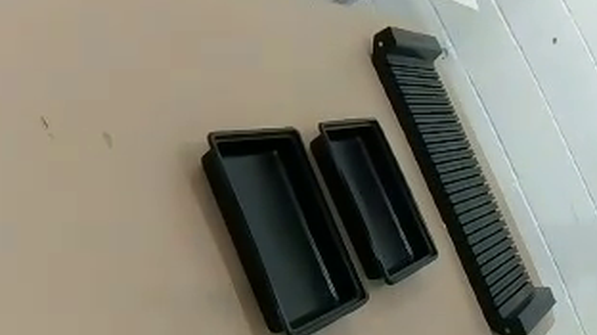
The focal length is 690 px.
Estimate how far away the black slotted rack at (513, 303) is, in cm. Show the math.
True span: about 46.4 cm
Edges: (393, 29), (529, 329)
Span in the image = sqrt((529 - 393)^2 + (329 - 29)^2) = 329 px
Depth = focal length * true span / span in the image = 690 * 46.4 / 329 = 97.3 cm
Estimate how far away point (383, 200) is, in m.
0.829
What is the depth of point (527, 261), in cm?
114.7
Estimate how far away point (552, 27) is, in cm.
197.9
